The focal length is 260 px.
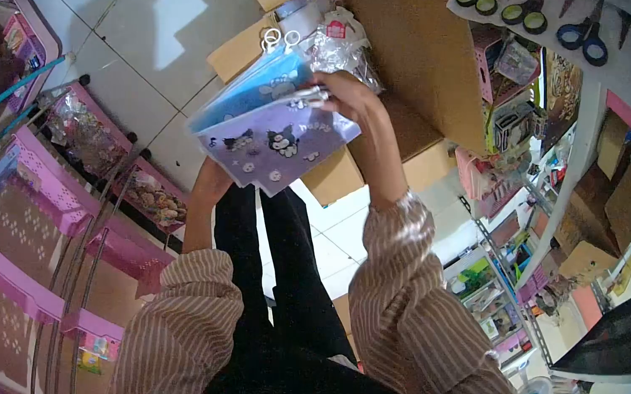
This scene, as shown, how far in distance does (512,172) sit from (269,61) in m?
0.855

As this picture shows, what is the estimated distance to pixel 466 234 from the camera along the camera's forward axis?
1669mm

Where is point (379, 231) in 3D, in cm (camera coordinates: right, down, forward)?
(7.7, 4.2, 30.3)

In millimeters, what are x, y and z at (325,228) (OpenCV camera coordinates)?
(45, 141, 1177)

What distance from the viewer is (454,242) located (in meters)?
1.642

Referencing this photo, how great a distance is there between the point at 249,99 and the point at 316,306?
0.413 meters

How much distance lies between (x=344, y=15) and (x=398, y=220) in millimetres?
528

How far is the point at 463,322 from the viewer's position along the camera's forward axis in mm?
210

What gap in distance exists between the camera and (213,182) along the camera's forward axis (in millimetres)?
388

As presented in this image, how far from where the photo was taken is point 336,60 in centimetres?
58.0

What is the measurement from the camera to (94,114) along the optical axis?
0.503 meters

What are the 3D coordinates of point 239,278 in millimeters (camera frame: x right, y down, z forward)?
(-172, 190, 559)

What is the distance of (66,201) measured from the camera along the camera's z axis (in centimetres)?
41.6

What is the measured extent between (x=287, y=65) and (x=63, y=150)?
2.522 feet

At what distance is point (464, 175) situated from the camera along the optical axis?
0.752 metres

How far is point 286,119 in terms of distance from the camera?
399 millimetres
